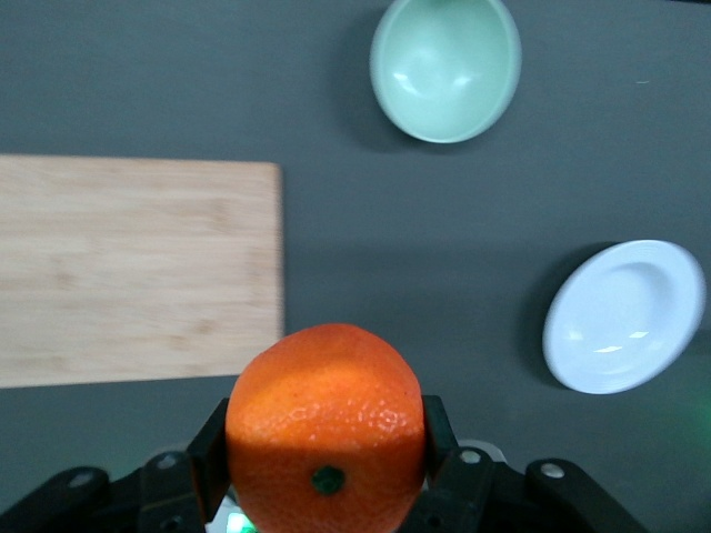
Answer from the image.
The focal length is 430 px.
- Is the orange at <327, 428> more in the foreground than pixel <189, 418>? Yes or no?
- Yes.
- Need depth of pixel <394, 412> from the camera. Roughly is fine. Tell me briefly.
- About 0.13 metres.
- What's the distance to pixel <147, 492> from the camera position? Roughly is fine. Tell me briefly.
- Around 0.10 metres.
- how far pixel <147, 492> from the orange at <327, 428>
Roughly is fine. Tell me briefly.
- ~0.05 metres
